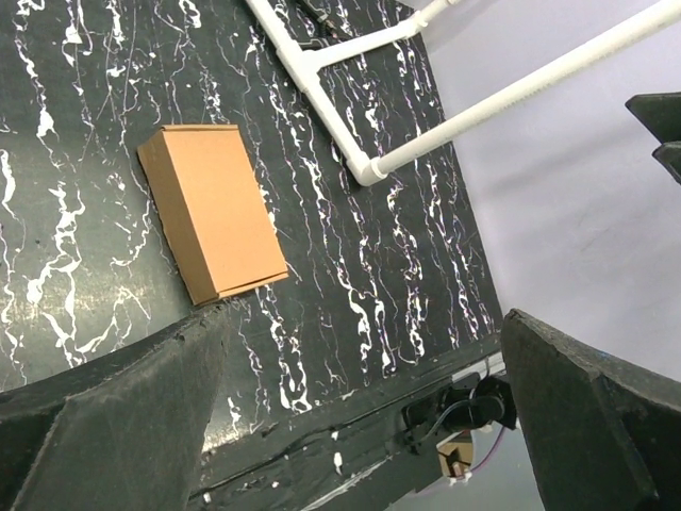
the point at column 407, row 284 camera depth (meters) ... 0.734
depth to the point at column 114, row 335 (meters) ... 0.444
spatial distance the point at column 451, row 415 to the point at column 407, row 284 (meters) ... 0.211
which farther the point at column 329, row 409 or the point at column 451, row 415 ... point at column 451, row 415
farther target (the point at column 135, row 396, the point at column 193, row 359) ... point at column 193, row 359
